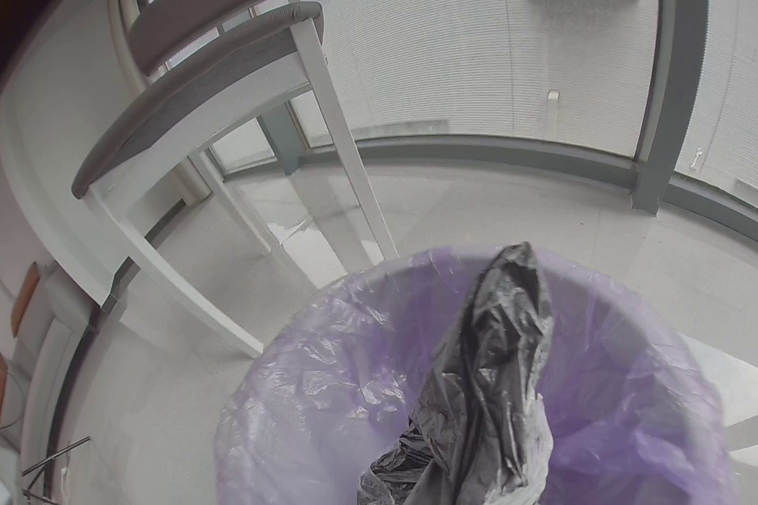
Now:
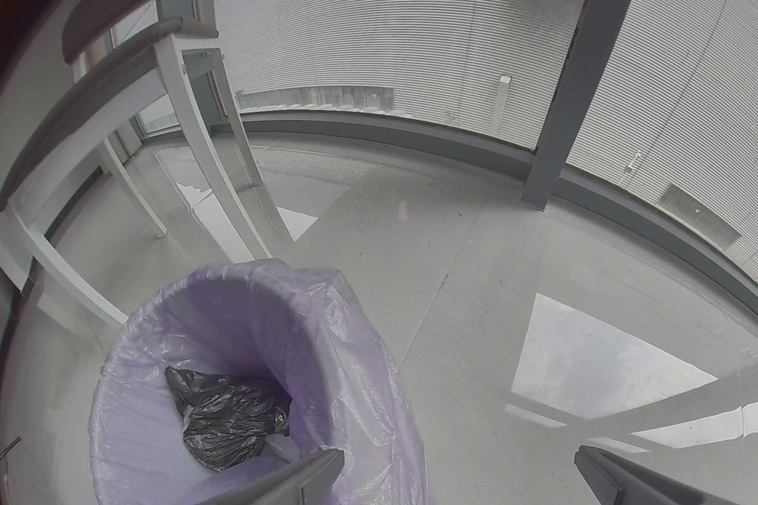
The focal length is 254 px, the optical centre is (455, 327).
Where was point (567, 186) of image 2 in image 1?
[674, 190]
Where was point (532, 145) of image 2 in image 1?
[630, 152]
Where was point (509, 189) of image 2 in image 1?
[617, 197]
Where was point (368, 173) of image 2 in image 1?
[476, 190]
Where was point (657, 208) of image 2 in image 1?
[751, 204]
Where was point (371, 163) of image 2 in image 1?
[476, 181]
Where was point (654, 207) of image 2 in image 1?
[748, 204]
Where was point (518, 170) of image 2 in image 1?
[623, 178]
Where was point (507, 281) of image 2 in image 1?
[644, 287]
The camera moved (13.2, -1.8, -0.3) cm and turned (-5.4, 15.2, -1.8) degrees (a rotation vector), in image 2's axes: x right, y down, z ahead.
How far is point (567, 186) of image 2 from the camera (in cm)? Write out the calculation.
In image 1: (674, 190)
Lens distortion: too large to triangulate
Estimated depth ≈ 57.1 cm
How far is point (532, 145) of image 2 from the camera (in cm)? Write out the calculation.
In image 1: (630, 152)
Lens distortion: too large to triangulate
Estimated depth ≈ 56.6 cm
